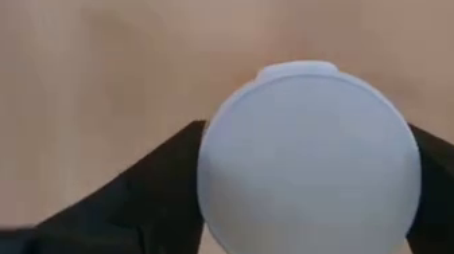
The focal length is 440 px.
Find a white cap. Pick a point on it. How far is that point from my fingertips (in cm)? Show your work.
Where the fingertips would meet: pixel (294, 151), depth ~ 10.9 cm
White cap: pixel (309, 186), depth ~ 8.5 cm
Forward = object depth - fingertip depth = 8.5 - 10.9 = -2.4 cm
Right of the fingertips ~ 0.1 cm
Down from the fingertips ~ 0.3 cm
Straight-line distance = sqrt(forward**2 + right**2 + down**2) = sqrt((-2.4)**2 + 0.1**2 + 0.3**2) = 2.4 cm
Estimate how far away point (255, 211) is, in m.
0.085
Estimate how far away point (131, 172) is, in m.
0.081
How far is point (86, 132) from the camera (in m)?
0.172
